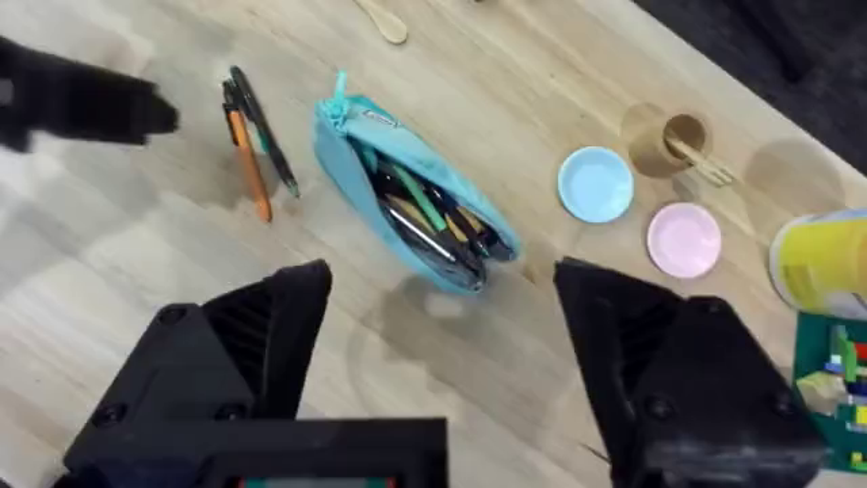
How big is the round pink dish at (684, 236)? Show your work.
Physical span: about 7.8 cm
Opposite edges: (684, 204), (684, 278)
Span in the image = 278 - 204 = 74 px
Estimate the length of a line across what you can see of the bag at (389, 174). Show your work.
Physical span: about 22.1 cm
Opposite edges: (317, 103), (487, 272)
Span in the image = sqrt((487 - 317)^2 + (272 - 103)^2) = 240 px
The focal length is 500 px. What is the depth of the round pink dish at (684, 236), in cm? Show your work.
Depth = focal length * physical span / span in the image = 500 * 7.8 / 74 = 52.7 cm
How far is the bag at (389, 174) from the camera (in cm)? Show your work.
Depth = focal length * physical span / span in the image = 500 * 22.1 / 240 = 46.0 cm
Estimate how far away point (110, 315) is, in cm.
48.5
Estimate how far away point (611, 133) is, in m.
0.529
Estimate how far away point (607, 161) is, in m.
0.515
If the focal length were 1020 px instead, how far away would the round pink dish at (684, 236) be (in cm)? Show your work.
Depth = focal length * physical span / span in the image = 1020 * 7.8 / 74 = 107.5 cm
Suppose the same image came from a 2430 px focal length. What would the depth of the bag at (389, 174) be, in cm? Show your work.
Depth = focal length * physical span / span in the image = 2430 * 22.1 / 240 = 223.8 cm
